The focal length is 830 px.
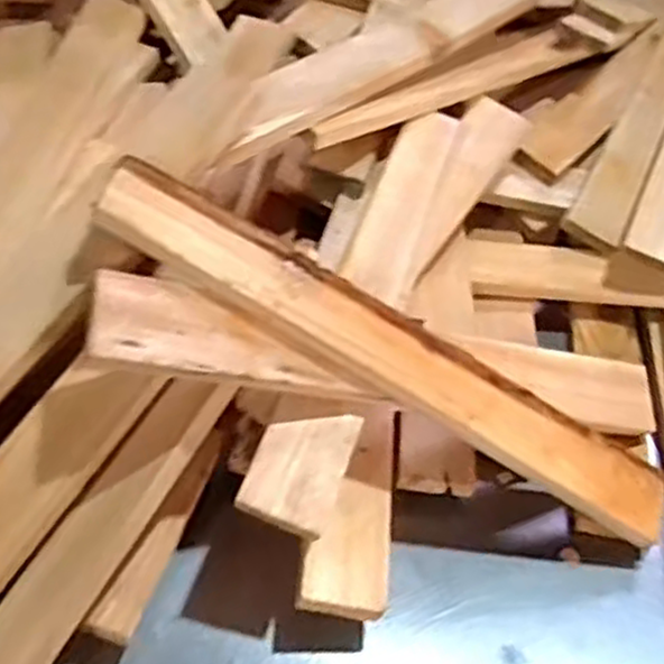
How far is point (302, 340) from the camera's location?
645 millimetres

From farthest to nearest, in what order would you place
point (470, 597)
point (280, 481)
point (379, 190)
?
point (379, 190)
point (470, 597)
point (280, 481)

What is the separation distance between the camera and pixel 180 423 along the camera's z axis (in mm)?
649

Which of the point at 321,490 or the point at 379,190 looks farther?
the point at 379,190

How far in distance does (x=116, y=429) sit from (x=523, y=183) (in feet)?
1.950

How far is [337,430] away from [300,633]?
0.166 m

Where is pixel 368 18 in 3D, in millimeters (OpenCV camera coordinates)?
(46, -396, 1037)

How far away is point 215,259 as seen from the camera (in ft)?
2.044

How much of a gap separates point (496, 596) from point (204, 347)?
1.097ft

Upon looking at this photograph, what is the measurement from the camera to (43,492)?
63.3cm

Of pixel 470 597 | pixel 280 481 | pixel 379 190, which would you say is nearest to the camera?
pixel 280 481

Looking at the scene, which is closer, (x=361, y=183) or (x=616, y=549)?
(x=616, y=549)

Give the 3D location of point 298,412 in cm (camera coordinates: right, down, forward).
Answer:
(-2.6, 6.4, 67.1)

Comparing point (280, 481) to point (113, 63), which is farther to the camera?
point (113, 63)

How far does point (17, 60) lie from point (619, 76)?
0.773 meters

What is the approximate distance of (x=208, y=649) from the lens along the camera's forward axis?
0.668 metres

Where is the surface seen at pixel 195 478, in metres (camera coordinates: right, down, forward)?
(-0.116, 0.125, 0.718)

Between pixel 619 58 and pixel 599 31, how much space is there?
0.100 metres

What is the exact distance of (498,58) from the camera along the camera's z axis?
1.090 metres

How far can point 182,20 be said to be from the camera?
3.119 feet

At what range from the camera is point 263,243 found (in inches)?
25.87

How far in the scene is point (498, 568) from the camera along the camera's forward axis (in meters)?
0.742

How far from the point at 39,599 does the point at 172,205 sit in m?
0.305
